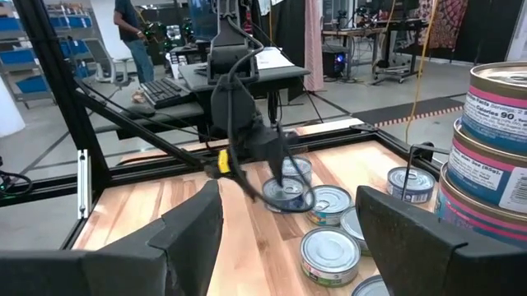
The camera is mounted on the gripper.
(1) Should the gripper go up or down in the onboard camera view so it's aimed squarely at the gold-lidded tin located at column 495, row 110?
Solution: up
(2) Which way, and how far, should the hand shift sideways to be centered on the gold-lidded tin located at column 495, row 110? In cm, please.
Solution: right 13.4 centimetres
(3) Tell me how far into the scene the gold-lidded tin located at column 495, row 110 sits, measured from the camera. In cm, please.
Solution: 16.8 centimetres
